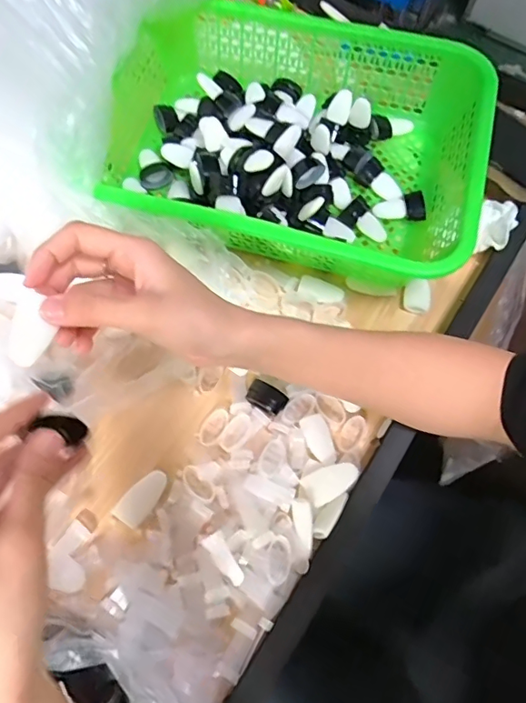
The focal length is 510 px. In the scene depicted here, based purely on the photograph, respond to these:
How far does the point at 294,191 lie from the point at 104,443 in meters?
0.295

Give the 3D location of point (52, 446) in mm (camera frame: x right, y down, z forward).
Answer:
(-113, 50, 275)

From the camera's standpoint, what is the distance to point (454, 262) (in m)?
0.397

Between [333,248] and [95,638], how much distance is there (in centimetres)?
31.9

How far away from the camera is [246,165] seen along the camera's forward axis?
0.462 m

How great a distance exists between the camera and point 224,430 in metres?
0.427

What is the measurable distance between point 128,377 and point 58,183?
168 mm

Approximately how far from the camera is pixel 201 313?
0.307 m

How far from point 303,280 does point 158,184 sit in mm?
186

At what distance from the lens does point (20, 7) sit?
1.081 feet

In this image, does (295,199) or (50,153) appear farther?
(295,199)

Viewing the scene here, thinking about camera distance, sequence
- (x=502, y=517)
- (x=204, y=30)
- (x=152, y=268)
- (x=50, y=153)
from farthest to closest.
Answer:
(x=204, y=30) > (x=502, y=517) > (x=50, y=153) > (x=152, y=268)

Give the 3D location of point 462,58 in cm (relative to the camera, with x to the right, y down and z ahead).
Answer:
(19.4, -28.4, 49.5)

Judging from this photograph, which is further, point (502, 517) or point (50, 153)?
point (502, 517)

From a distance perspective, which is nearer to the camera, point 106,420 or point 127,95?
point 106,420

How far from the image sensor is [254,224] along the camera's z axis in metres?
0.413

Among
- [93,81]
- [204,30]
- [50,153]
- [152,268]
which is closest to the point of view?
[152,268]

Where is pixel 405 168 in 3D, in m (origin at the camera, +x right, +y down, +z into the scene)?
(0.151, -0.194, 0.541)

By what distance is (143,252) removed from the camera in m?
0.310

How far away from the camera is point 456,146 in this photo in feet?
1.626

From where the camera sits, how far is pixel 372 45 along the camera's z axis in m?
0.515

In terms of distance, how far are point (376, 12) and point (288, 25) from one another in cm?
107.3

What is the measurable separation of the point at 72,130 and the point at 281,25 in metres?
0.276
